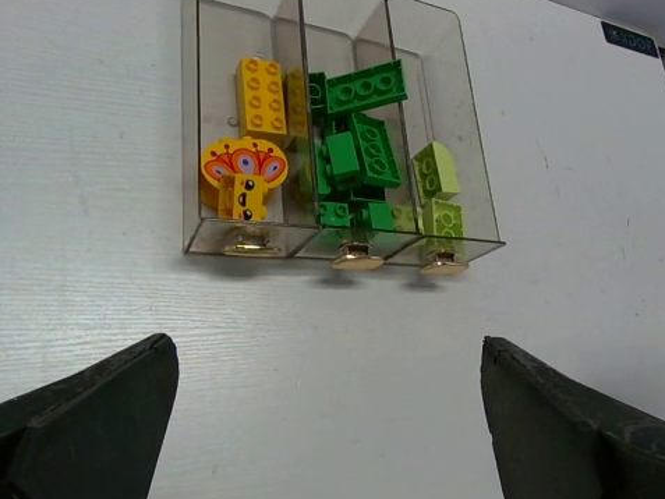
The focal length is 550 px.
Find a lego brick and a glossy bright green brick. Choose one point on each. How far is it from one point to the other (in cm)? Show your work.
Lego brick: pixel (371, 87), depth ≈ 42.6 cm
Glossy bright green brick: pixel (432, 163), depth ≈ 47.8 cm
Gap in the image plane ≈ 7.4 cm
Depth gap = 47.8 − 42.6 = 5.2 cm
Total distance = √(gap in the image plane² + depth gap²) = √(7.4² + 5.2²) = 9.0 cm
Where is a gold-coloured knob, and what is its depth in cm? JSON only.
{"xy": [442, 264], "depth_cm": 42.6}
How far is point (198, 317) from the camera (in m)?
0.378
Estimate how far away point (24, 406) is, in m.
0.093
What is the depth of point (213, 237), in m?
0.359
